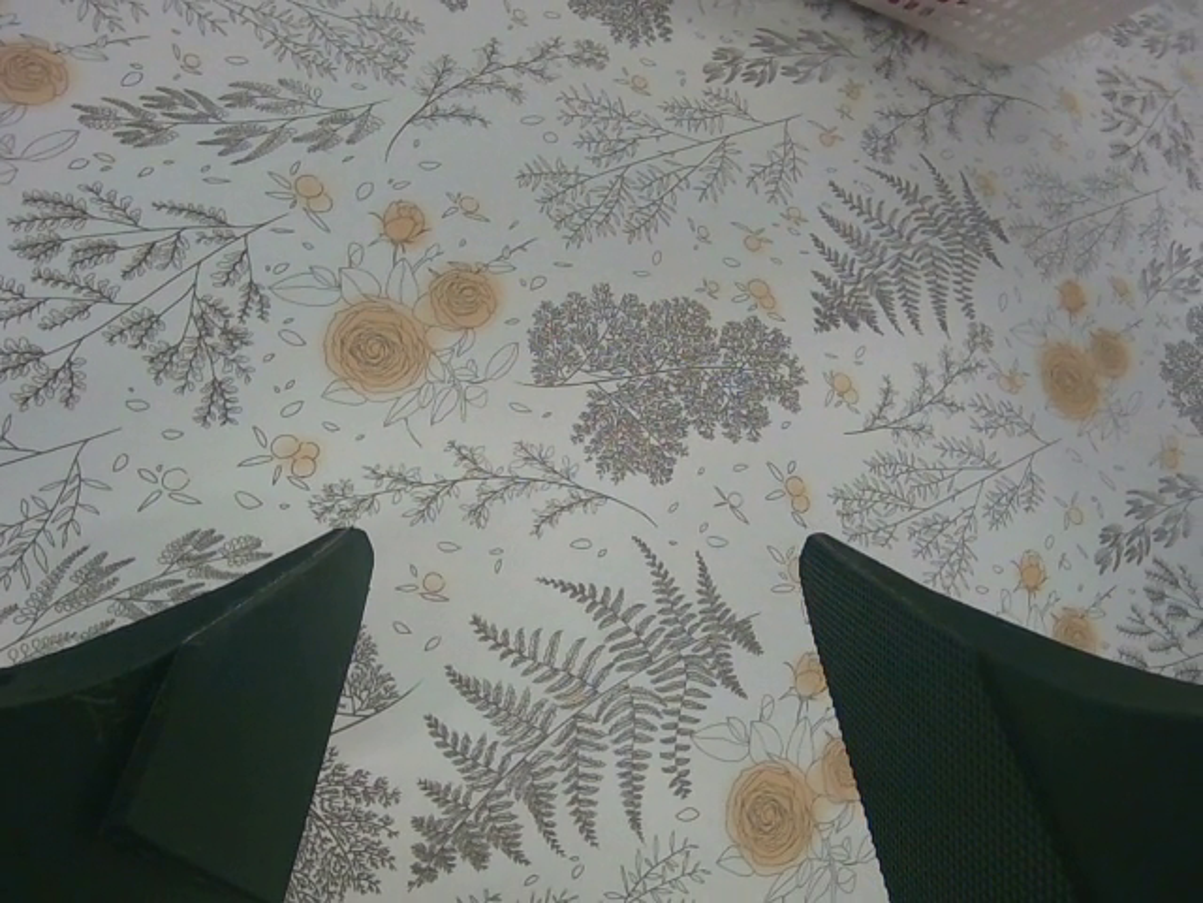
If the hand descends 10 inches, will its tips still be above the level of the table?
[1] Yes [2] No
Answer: 2
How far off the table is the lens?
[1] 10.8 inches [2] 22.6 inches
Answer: 1
